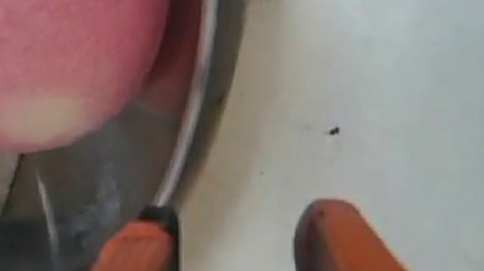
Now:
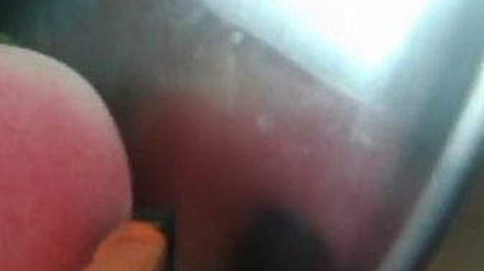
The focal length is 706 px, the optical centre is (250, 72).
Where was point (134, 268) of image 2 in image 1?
on the gripper
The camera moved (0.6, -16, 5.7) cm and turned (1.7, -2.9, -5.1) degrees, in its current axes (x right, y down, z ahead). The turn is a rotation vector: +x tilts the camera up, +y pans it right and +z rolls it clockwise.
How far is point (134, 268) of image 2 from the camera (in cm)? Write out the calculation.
Match in image 1: it moves with the camera, so can't triangulate
Depth by eye ≈ 9.3 cm
